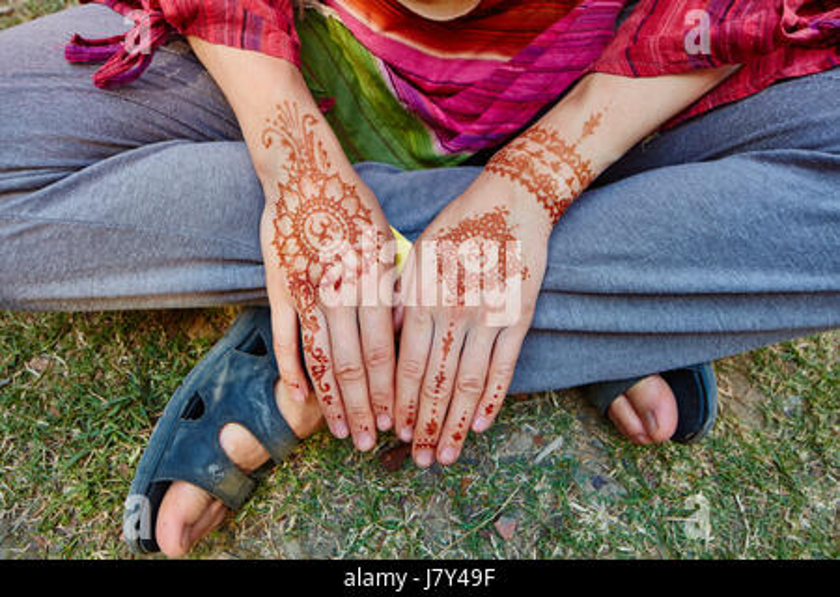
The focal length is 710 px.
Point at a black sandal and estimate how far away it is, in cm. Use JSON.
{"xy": [204, 424], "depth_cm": 49.3}
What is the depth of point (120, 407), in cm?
53.9
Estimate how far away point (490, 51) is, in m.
0.485
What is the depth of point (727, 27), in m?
0.417
